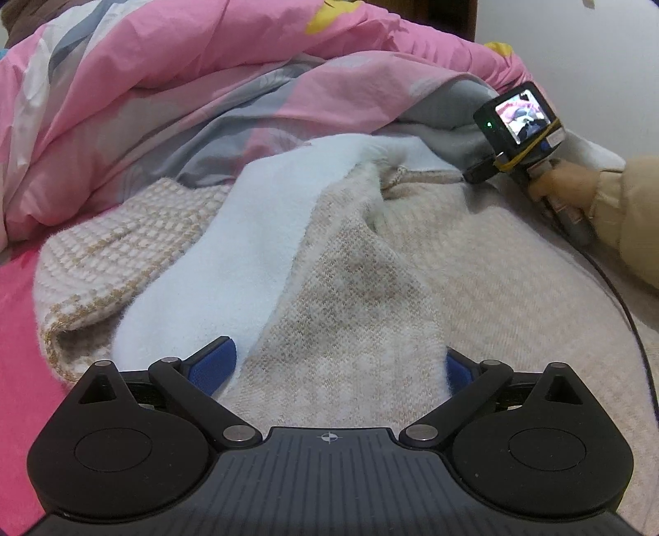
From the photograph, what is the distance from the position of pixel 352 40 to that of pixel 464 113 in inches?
7.29

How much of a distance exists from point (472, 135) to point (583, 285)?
0.26 meters

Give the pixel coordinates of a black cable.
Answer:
(618,297)

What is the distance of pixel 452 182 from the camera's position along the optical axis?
34.5 centimetres

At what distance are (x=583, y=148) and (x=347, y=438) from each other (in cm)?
42.6

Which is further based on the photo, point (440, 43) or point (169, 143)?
point (440, 43)

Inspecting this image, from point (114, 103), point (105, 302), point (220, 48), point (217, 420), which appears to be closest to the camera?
point (217, 420)

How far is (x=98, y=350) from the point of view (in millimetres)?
130

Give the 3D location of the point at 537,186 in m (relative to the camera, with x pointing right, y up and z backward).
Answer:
(0.211, 0.085, -0.256)

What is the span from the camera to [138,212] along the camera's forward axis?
0.774ft

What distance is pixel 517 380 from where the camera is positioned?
8.4 centimetres

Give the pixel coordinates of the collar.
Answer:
(412,173)

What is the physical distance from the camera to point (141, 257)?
0.19 metres

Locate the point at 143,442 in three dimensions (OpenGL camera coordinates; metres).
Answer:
(-0.043, -0.040, -0.054)

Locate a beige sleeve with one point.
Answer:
(630, 215)

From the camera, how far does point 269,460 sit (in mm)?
55

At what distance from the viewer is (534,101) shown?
223 mm

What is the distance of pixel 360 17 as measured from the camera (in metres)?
0.34

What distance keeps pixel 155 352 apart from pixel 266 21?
1.161 feet

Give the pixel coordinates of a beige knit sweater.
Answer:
(412, 264)
